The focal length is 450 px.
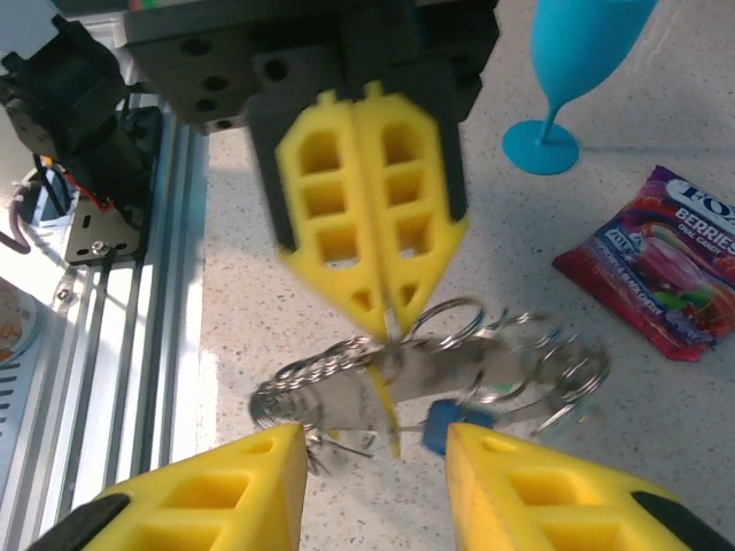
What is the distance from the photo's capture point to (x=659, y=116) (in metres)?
0.465

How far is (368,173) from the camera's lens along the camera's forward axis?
111 mm

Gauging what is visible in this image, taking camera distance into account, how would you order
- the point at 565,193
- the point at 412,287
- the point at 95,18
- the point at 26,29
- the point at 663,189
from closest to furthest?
the point at 412,287 → the point at 26,29 → the point at 663,189 → the point at 565,193 → the point at 95,18

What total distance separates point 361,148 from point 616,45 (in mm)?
305

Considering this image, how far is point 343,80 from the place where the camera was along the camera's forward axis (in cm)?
10.9

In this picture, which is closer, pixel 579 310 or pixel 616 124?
pixel 579 310

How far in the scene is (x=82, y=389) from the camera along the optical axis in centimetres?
34.9

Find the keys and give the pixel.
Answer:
(442,427)

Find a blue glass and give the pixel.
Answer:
[574, 57]

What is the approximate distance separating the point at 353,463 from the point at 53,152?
13.26 inches

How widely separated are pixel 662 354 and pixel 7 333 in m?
0.506

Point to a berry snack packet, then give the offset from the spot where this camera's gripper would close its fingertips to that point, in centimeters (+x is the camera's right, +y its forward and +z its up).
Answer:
[666, 270], offset (22.8, 25.1, 4.2)

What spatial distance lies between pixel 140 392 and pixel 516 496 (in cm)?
35.2

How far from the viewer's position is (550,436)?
0.315 metres

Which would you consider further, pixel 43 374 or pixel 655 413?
pixel 43 374

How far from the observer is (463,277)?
0.382 metres

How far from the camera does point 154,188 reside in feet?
1.471

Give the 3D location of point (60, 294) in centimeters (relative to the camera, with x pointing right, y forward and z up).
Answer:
(-27.1, 39.1, -1.3)

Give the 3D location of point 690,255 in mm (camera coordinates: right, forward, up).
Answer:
(253, 350, 19)

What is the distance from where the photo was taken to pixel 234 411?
334 millimetres
